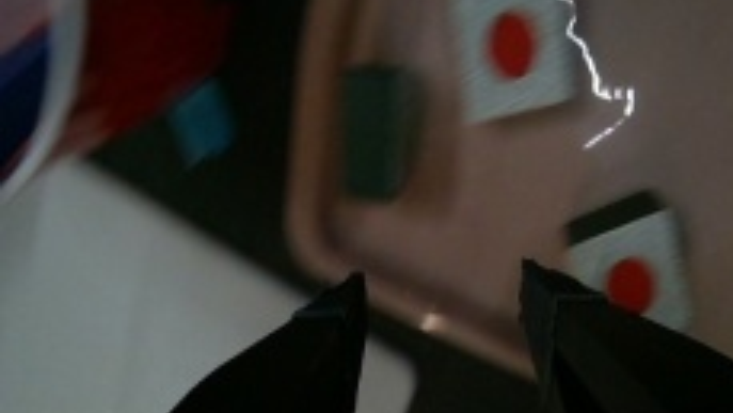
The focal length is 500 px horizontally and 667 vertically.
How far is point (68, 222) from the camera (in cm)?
27.6
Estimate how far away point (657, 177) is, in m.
0.216
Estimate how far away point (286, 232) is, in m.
0.260
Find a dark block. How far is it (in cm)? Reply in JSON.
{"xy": [385, 126], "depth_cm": 22.9}
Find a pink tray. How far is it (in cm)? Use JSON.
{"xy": [686, 17], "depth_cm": 20.2}
